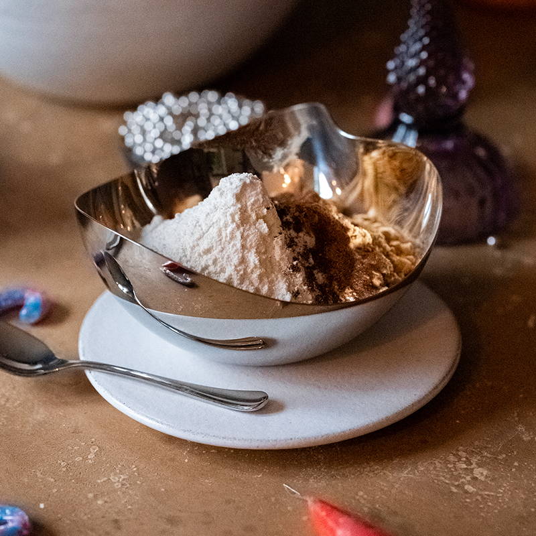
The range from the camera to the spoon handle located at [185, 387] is 50.0 centimetres.
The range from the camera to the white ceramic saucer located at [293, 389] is 50.6 centimetres.
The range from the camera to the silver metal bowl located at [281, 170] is 59.8 centimetres.
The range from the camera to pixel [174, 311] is 49.4 centimetres.
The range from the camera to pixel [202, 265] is 50.4 centimetres.
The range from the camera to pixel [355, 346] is 53.4 centimetres.
